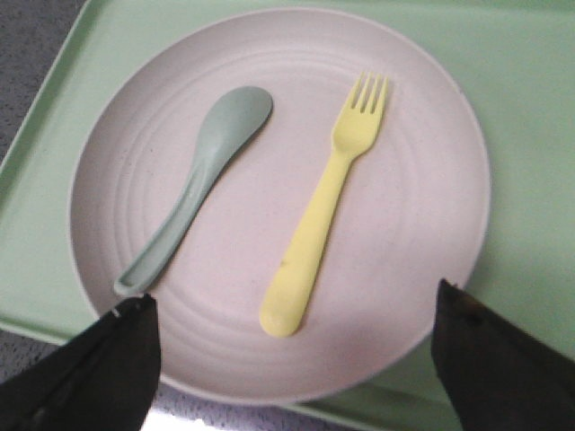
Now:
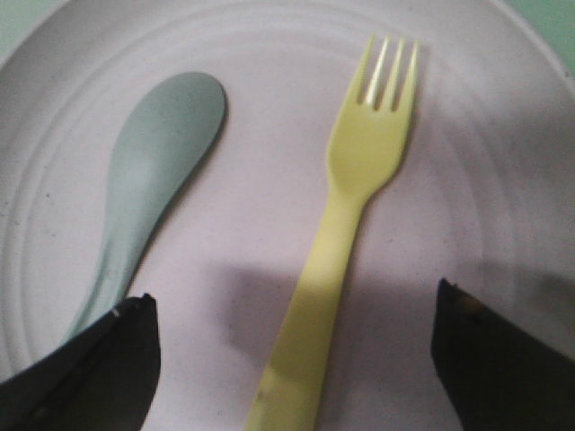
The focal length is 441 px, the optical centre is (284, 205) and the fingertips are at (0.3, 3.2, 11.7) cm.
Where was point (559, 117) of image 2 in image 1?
[459, 116]
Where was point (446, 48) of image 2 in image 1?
[403, 83]
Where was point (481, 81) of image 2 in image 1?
[421, 101]
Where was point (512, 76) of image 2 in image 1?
[436, 97]
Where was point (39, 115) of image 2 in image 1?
[155, 100]
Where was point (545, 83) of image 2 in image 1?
[452, 99]
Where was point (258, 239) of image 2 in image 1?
[286, 180]
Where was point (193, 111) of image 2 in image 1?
[253, 105]
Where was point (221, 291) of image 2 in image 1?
[261, 209]
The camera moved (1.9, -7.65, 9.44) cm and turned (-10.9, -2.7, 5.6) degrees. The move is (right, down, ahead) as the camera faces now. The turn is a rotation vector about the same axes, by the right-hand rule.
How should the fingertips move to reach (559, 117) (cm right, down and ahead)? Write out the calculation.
Match in image 1: (459, 116)
Lens distortion: small
Corrected for the turn = (459, 116) rotated by (10.9, 2.7, -5.6) degrees = (481, 2)
Disparity in y = 2 − 117 = -115 px
Pixels from centre = 2 − 205 = -203 px
Depth = (focal length × move down − pixels from centre × move ahead) / disparity = (441 × (-7.65) − (-203) × 9.44) / (-115) = (-3373.65 − (-1916.32)) / (-115) = -1457.33 / (-115) = 12.7 cm
Right of the camera = (x − centre x) × depth / focal length = (559 − 284) × 12.7 / 441 = 7.9 cm
Down from the camera = (y − centre y) × depth / focal length = (117 − 205) × 12.7 / 441 = -2.5 cm
Offset = (right, down, depth) − fingertips = (7.9, -2.5, 12.7) − (0.3, 3.2, 11.7) = (7.6, -5.7, 1.0) cm
Between the fingers? no
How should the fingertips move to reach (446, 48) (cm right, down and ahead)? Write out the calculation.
Match in image 1: (403, 83)
Lens distortion: small
Corrected for the turn = (403, 83) rotated by (10.9, 2.7, -5.6) degrees = (418, -30)
Disparity in y = -30 − 48 = -78 px
Pixels from centre = -30 − 205 = -235 px
Depth = (focal length × move down − pixels from centre × move ahead) / disparity = (441 × (-7.65) − (-235) × 9.44) / (-78) = (-3373.65 − (-2218.4)) / (-78) = -1155.25 / (-78) = 14.8 cm
Right of the camera = (x − centre x) × depth / focal length = (446 − 284) × 14.8 / 441 = 5.4 cm
Down from the camera = (y − centre y) × depth / focal length = (48 − 205) × 14.8 / 441 = -5.3 cm
Offset = (right, down, depth) − fingertips = (5.4, -5.3, 14.8) − (0.3, 3.2, 11.7) = (5.1, -8.5, 3.1) cm
Between the fingers? no
